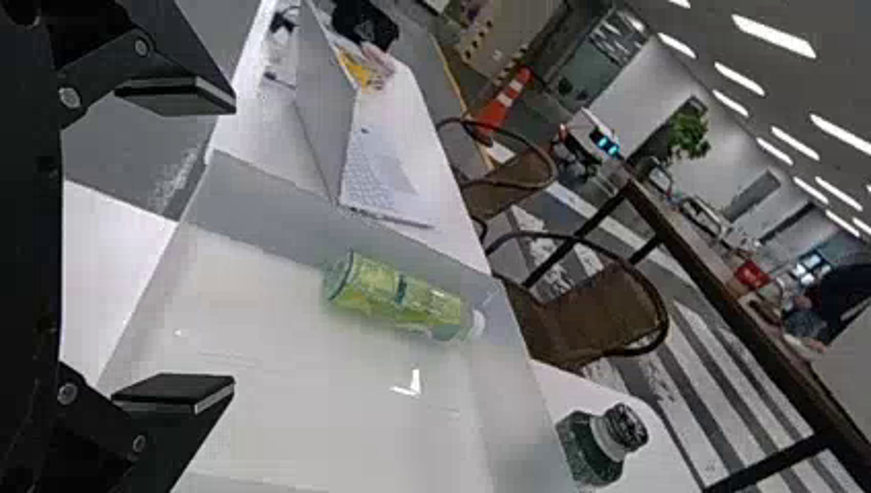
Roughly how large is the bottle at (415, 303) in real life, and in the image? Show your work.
Actual size ≈ 18.3 cm
Edges: (327, 272), (483, 327)
Size in the image = √((483 - 327)² + (327 - 272)²) = 165 px
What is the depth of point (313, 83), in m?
0.824
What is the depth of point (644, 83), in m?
8.566
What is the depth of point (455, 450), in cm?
41.0
